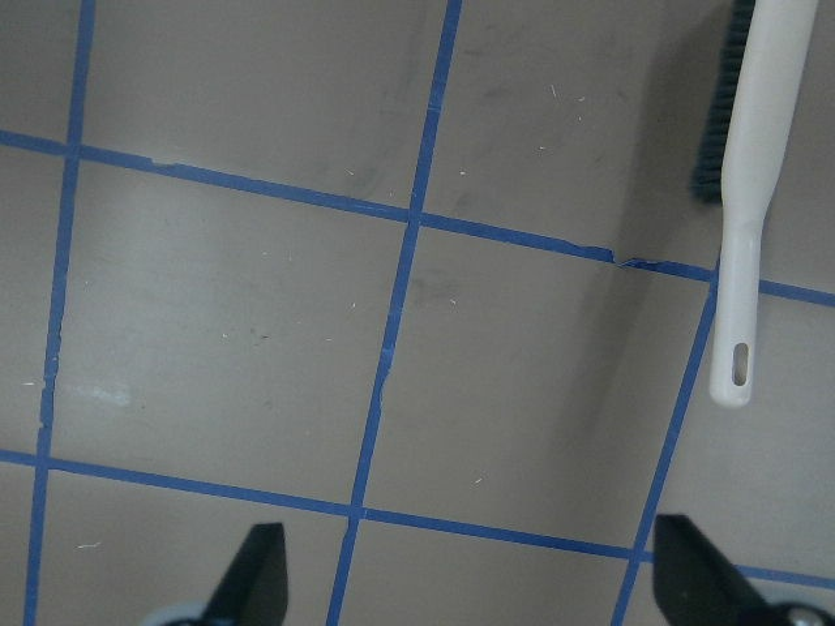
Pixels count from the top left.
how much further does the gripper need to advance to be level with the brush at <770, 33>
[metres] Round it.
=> Approx. 0.24 metres.
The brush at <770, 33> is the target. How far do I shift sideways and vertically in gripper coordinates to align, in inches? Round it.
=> 8 inches right, then 8 inches up.
